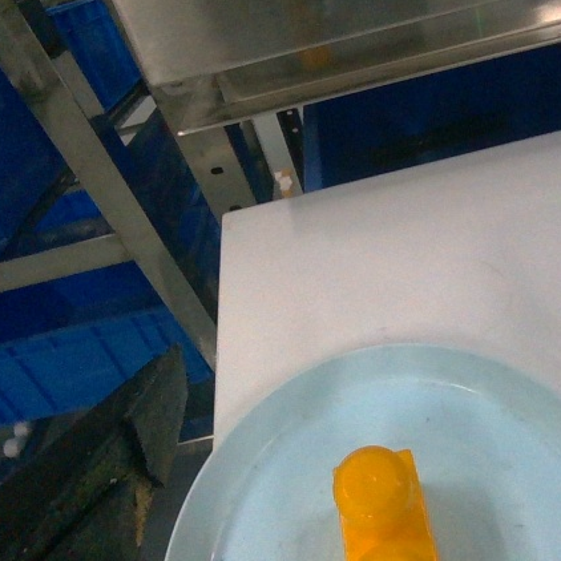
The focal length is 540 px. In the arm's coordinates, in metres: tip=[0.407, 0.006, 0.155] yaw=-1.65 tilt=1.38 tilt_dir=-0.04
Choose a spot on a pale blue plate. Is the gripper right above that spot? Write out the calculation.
Pale blue plate: at (523, 481)
Where the gripper would land: below the image
Gap right in the image ≈ 0.032 m
Gap up in the image ≈ 0.041 m
Image right, in the arm's axes = (cos(yaw), sin(yaw)) = (cos(-1.65), sin(-1.65)) = (-0.079, -0.997)
Image up, in the arm's axes = (-sin(yaw), cos(yaw)) = (0.997, -0.079)
Move = gap right * image right + gap up * image up = 0.032 * (-0.079, -0.997) + 0.041 * (0.997, -0.079) = (0.038, -0.035) m
Target = tip + move = (0.407, 0.006) + (0.038, -0.035) = (0.445, -0.029) m
Length of the move = sqrt(0.038^2 + (-0.035)^2) = 0.052 m
Lined up (within 0.02 m)? 0.052 >= 0.02, so no
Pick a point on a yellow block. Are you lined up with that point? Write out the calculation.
Yellow block: at (378, 495)
Where the gripper would land: below the image
Gap right in the image ≈ -0.019 m
Gap up in the image ≈ 0.016 m
Image right, in the arm's axes = (cos(yaw), sin(yaw)) = (cos(-1.65), sin(-1.65)) = (-0.079, -0.997)
Image up, in the arm's axes = (-sin(yaw), cos(yaw)) = (0.997, -0.079)
Move = gap right * image right + gap up * image up = -0.019 * (-0.079, -0.997) + 0.016 * (0.997, -0.079) = (0.017, 0.018) m
Target = tip + move = (0.407, 0.006) + (0.017, 0.018) = (0.424, 0.024) m
Length of the move = sqrt(0.017^2 + 0.018^2) = 0.025 m
Lined up (within 0.02 m)? 0.025 >= 0.02, so no
